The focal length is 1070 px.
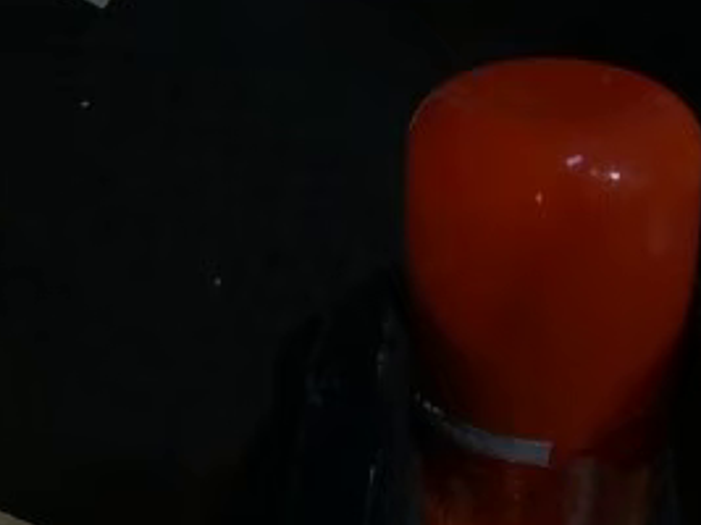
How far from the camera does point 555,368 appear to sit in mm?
84

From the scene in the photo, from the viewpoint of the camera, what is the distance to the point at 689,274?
8.5cm

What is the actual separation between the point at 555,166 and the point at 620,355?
0.02 metres

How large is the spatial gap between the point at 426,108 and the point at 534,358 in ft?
0.07

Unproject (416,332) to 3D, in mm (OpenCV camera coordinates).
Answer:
(6, 6, 93)

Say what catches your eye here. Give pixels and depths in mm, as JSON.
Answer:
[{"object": "red-capped sauce bottle", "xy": [552, 358], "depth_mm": 84}]

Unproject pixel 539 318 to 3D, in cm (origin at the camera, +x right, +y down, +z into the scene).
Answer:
(1.5, 0.4, 8.2)

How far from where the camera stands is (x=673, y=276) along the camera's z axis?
83 millimetres

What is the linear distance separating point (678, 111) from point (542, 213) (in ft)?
0.05

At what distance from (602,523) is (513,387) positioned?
0.056 ft

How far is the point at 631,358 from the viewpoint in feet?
0.28

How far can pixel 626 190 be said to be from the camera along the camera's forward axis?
0.08 meters

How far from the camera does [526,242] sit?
80 millimetres

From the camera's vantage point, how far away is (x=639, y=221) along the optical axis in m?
0.08

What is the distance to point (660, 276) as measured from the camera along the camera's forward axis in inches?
3.22
